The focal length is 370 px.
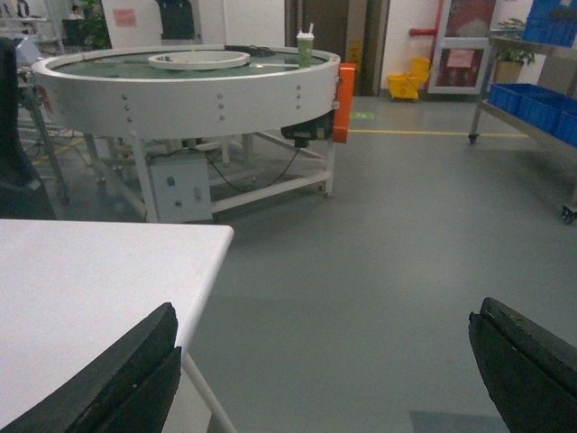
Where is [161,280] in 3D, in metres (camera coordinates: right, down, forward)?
(-0.189, 0.077, 0.511)

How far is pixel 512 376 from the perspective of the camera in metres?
0.083

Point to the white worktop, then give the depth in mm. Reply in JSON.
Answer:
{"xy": [91, 289], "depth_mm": 497}

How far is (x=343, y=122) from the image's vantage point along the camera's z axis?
6.774 feet

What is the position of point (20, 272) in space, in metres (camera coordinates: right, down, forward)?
(-0.403, 0.068, 0.528)

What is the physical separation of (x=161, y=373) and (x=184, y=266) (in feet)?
1.532

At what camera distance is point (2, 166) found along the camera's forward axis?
1257mm

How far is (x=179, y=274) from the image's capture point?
523 millimetres

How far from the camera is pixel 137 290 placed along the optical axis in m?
0.495

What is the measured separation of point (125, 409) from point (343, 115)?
211.6 centimetres

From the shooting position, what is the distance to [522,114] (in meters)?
2.707

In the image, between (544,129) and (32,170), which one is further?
(544,129)

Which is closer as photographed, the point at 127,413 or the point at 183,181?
the point at 127,413

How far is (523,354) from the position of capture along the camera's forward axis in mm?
80

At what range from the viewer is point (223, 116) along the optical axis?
156.1 centimetres

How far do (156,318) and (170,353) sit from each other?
12mm

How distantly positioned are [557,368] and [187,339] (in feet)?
1.352

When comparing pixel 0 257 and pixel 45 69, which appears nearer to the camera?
pixel 0 257
